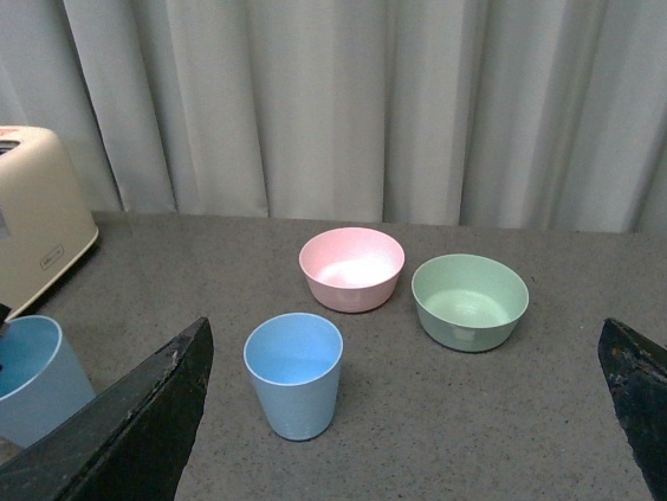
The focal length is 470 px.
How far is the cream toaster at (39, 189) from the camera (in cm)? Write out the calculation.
Real size ≈ 19.9 cm
Edges: (39, 128), (39, 299)
Apparent size = 299 - 128 = 171 px
Distance = focal length × real size / apparent size = 470 × 19.9 / 171 = 54.7 cm
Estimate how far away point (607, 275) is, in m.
0.579
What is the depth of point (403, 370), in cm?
44.9
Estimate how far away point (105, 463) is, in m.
0.064
